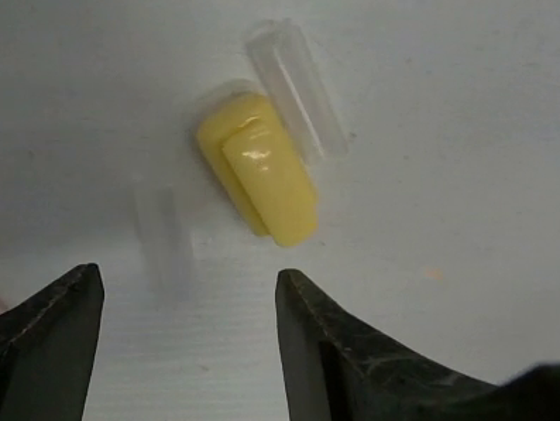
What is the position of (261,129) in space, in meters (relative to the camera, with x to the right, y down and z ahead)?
(-0.005, -0.023, 0.156)

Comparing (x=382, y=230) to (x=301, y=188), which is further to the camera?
(x=382, y=230)

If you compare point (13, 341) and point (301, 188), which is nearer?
point (13, 341)

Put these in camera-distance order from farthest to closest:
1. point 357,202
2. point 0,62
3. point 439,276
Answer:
point 439,276, point 357,202, point 0,62

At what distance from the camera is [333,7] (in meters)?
0.162

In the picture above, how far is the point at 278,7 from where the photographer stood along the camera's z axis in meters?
0.157

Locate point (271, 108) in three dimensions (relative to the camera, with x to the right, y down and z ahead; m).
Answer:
(-0.003, -0.029, 0.159)

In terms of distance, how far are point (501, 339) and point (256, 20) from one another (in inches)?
6.75

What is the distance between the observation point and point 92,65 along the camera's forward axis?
0.147 metres

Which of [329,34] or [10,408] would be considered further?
[329,34]

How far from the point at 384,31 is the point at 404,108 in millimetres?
26

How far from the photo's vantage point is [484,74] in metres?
0.187

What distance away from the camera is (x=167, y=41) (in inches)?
5.95

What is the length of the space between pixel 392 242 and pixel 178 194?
0.081 metres

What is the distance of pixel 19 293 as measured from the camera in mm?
169

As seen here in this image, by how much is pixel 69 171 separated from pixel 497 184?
0.148 metres

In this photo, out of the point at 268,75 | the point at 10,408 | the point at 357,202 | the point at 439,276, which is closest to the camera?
the point at 10,408

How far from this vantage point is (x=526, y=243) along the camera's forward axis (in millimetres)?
225

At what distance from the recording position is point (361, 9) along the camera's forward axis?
16.5 cm

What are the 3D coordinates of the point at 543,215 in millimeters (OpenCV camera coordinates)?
(98, 2, 221)

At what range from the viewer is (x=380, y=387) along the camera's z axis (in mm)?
70

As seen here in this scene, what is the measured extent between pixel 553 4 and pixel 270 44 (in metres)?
0.092

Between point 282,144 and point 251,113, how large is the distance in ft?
0.044
